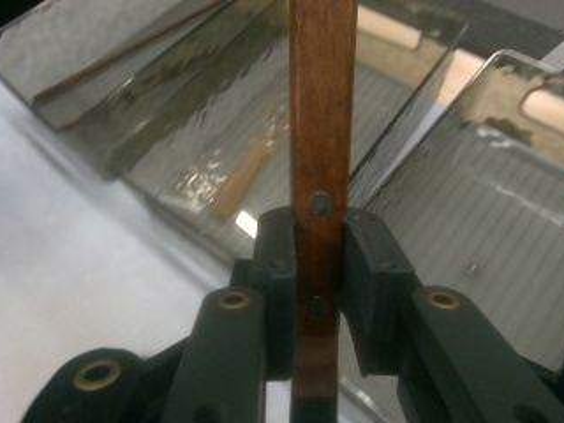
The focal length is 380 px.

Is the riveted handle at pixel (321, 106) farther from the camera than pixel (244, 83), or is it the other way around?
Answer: Pixel (244, 83).
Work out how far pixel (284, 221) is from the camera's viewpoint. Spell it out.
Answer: Ninety millimetres.
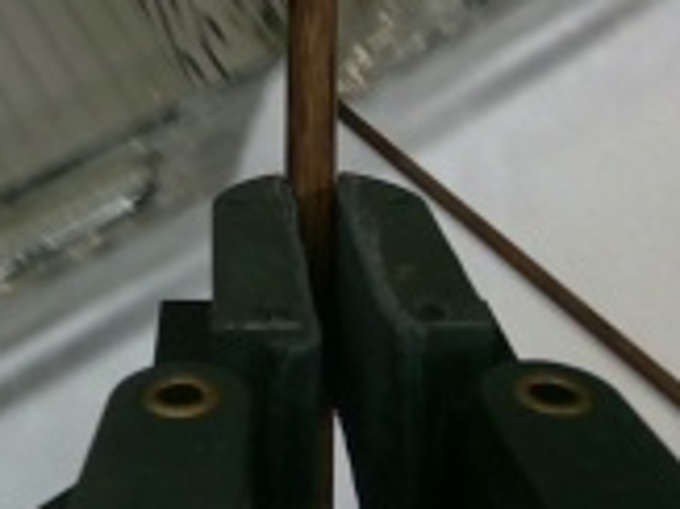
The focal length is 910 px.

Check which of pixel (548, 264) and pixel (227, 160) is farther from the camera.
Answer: Pixel (548, 264).
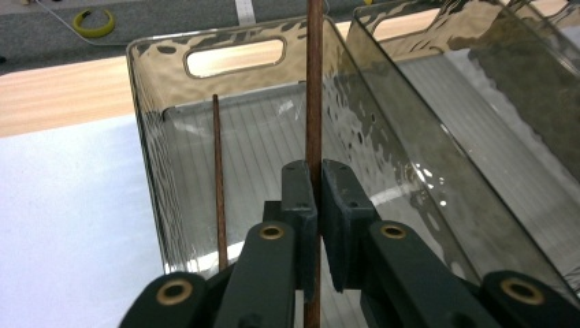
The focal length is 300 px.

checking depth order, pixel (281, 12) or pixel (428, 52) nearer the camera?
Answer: Pixel (428, 52).
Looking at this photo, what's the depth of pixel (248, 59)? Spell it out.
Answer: Two hundred seventy millimetres.
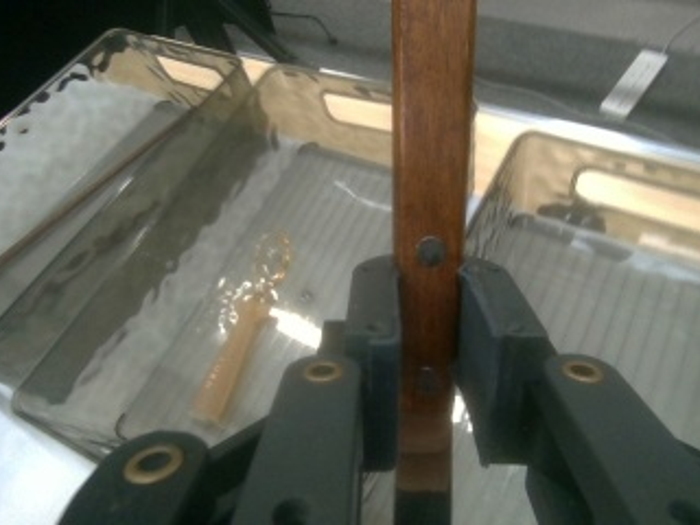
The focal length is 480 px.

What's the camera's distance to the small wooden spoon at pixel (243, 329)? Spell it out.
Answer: Three hundred eighteen millimetres.
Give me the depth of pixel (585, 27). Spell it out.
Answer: One thousand four hundred forty-four millimetres.
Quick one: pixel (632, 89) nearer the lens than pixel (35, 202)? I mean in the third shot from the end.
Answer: No.
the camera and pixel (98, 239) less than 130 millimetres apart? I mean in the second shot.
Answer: No.
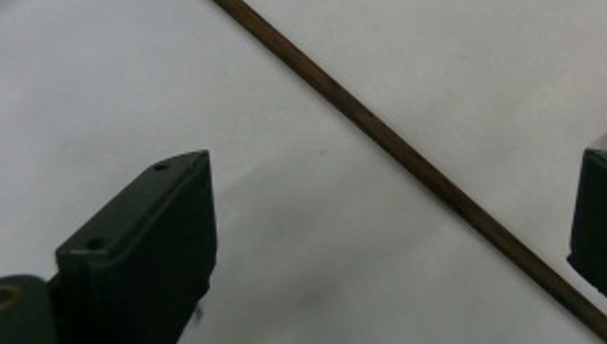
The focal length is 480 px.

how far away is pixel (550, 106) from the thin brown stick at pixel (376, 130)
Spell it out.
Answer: Forty-nine millimetres.
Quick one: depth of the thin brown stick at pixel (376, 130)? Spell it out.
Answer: One hundred twenty-six millimetres.
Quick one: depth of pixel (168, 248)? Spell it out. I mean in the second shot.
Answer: Two hundred forty-seven millimetres.
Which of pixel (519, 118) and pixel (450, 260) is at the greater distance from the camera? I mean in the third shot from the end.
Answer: Pixel (519, 118).
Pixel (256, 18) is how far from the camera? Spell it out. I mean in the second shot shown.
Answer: One hundred ninety-six millimetres.
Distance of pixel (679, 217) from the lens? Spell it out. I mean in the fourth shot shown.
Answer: Two hundred fifty-three millimetres.
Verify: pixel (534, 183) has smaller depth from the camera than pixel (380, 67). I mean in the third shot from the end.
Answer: No.
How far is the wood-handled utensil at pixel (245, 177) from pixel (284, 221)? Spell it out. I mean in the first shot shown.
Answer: Two hundred fifty millimetres.
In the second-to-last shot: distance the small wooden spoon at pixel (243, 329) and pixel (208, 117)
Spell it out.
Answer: One hundred fifty-one millimetres.
